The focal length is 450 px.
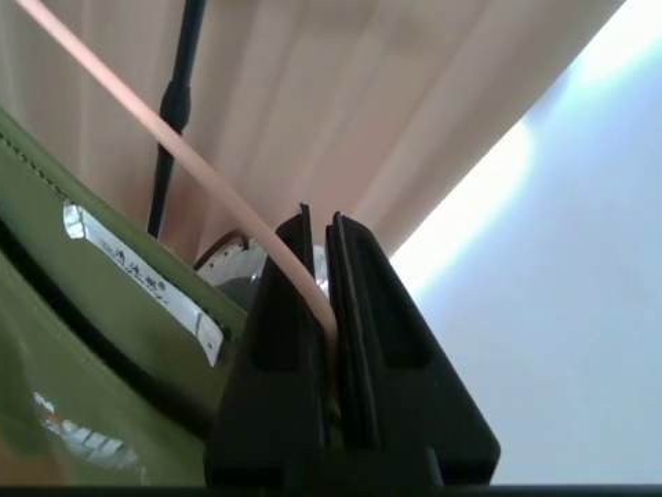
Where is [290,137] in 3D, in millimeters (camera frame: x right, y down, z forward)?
(-88, -236, 949)

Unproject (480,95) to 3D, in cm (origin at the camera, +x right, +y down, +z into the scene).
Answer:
(31.1, -31.9, 97.0)

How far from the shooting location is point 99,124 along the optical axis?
811 mm

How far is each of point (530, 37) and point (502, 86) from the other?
0.108m

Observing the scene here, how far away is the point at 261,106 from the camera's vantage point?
0.867 m

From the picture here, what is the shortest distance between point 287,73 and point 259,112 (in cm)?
9.7

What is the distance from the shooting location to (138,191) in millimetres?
1002

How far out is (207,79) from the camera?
785 millimetres

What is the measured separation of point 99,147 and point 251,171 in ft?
1.057

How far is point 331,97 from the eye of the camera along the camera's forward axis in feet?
2.921

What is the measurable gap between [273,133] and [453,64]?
37.6cm

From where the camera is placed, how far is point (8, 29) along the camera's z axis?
0.603 meters

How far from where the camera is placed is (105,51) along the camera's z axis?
68.2cm

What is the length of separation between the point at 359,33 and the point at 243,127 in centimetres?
28.3

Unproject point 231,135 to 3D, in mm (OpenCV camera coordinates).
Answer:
(-207, -231, 908)

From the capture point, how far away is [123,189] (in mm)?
990

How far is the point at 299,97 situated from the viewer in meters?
0.873
